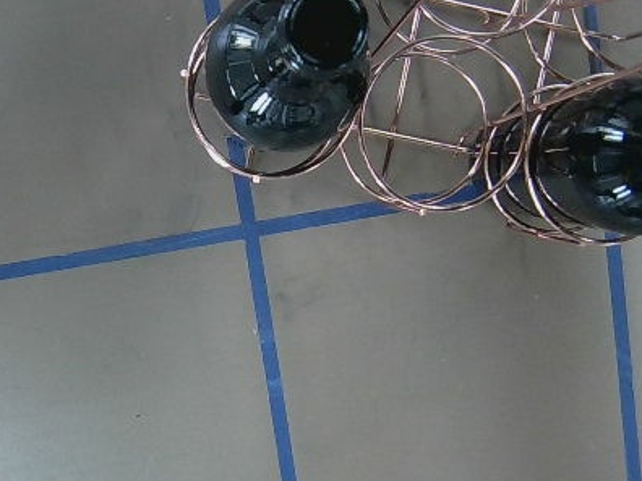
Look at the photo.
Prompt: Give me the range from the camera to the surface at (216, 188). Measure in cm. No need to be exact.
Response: 48 cm

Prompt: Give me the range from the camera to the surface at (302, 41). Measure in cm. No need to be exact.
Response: 23 cm

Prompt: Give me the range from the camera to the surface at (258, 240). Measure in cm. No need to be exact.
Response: 49 cm

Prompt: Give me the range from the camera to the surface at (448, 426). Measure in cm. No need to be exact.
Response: 52 cm

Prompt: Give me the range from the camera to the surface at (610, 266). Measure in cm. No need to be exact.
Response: 52 cm

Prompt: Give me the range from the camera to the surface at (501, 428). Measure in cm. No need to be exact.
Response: 52 cm

